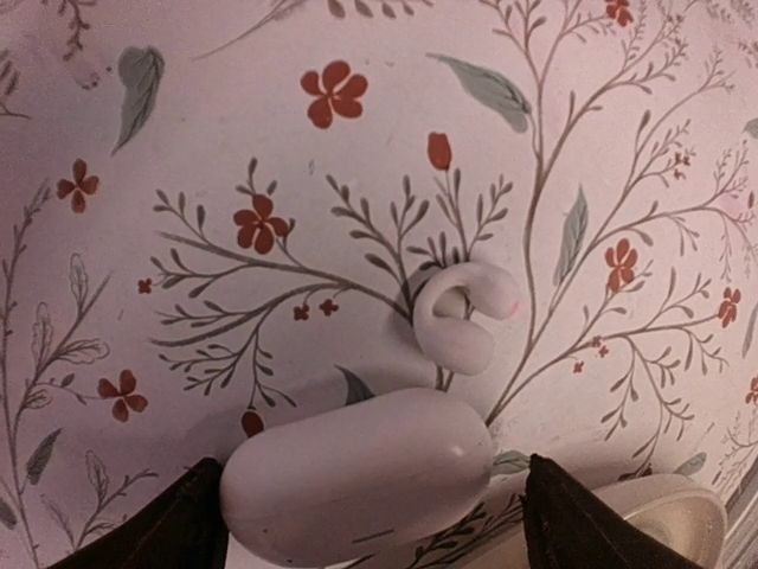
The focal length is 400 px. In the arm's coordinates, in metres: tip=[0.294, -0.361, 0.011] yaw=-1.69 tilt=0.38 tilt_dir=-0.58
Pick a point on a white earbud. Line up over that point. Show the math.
White earbud: pixel (456, 344)
Where the gripper would land: (376, 483)
Offset right in the image ≈ 0.020 m
Offset up in the image ≈ 0.037 m
Image right, in the arm's axes = (cos(yaw), sin(yaw)) = (cos(-1.69), sin(-1.69)) = (-0.119, -0.993)
Image up, in the arm's axes = (-sin(yaw), cos(yaw)) = (0.993, -0.119)
Move = offset right * image right + offset up * image up = 0.020 * (-0.119, -0.993) + 0.037 * (0.993, -0.119) = (0.034, -0.024) m
Target = tip + move = (0.294, -0.361) + (0.034, -0.024) = (0.328, -0.385) m
Length of the move = sqrt(0.034^2 + (-0.024)^2) = 0.042 m
Already lined up (within 0.02 m)? 0.042 >= 0.02, so no
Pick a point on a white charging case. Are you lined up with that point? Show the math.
White charging case: pixel (355, 474)
Where the gripper would land: (376, 483)
Offset right in the image ≈ -0.007 m
Offset up in the image ≈ 0.012 m
Image right, in the arm's axes = (cos(yaw), sin(yaw)) = (cos(-1.69), sin(-1.69)) = (-0.119, -0.993)
Image up, in the arm's axes = (-sin(yaw), cos(yaw)) = (0.993, -0.119)
Move = offset right * image right + offset up * image up = -0.007 * (-0.119, -0.993) + 0.012 * (0.993, -0.119) = (0.013, 0.006) m
Target = tip + move = (0.294, -0.361) + (0.013, 0.006) = (0.307, -0.355) m
Length of the move = sqrt(0.013^2 + 0.006^2) = 0.014 m
Lined up (within 0.02 m)? 0.014 < 0.02, so yes
